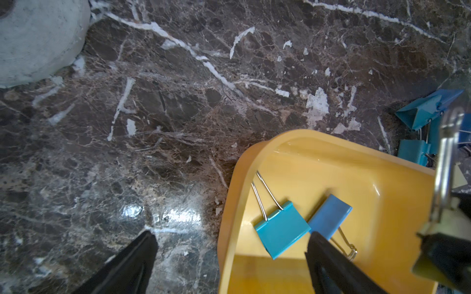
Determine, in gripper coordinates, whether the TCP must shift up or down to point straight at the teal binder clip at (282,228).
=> down
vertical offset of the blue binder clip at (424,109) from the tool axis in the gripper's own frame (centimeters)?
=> up 3.1cm
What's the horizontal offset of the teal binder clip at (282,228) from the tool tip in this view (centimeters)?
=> right 5.4cm
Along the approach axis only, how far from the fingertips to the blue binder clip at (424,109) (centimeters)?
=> approx. 15.0cm
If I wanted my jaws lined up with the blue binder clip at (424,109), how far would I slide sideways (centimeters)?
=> right 25.3cm
